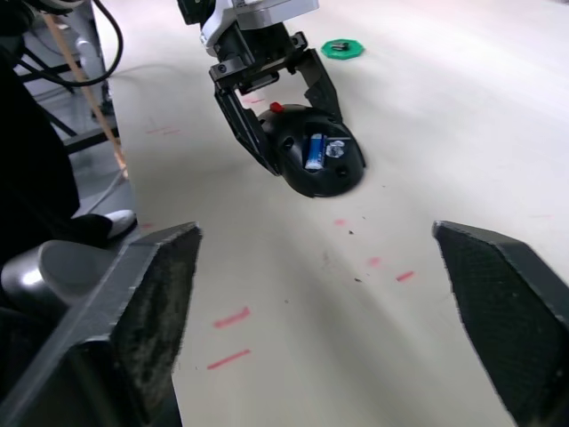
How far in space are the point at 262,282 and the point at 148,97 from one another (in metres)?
0.257

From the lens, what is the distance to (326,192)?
226mm

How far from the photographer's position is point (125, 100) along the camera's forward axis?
0.354 m

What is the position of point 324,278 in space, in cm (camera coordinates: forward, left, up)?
(18.9, -2.4, -3.9)

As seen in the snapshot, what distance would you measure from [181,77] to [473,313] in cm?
37.0

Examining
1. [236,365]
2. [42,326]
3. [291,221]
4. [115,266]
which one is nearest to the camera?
[115,266]

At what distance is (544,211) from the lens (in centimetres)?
20.5

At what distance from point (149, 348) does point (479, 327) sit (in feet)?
0.240

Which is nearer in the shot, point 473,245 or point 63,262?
point 473,245

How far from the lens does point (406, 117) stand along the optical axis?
11.15 inches

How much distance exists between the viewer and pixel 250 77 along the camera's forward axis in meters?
0.253

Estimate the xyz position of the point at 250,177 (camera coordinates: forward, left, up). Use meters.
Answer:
(0.252, 0.023, 0.022)

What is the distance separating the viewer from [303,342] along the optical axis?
16.6 centimetres

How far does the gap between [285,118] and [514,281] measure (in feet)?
0.670

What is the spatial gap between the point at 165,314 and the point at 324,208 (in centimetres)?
16.4

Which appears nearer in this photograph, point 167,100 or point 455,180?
point 455,180

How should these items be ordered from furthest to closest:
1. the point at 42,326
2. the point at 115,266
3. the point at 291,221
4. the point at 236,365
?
the point at 42,326, the point at 291,221, the point at 236,365, the point at 115,266

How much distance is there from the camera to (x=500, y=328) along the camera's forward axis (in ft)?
0.233

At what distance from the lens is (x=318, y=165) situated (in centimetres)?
22.7

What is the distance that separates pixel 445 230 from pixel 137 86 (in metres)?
0.368

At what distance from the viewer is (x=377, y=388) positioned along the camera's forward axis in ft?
0.484

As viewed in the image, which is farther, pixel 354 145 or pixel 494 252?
pixel 354 145

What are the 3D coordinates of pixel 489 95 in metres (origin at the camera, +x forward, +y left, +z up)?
(0.295, -0.182, 0.097)
